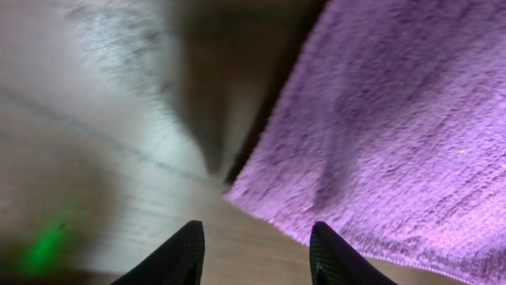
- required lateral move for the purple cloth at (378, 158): Right
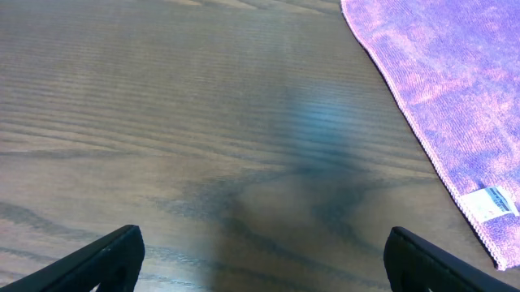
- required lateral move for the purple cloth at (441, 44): Right
